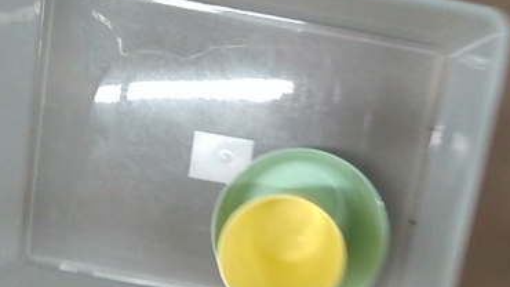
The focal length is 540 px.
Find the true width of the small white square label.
Approximately 1.7 in.

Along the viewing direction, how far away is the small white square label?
Approximately 16.0 in.

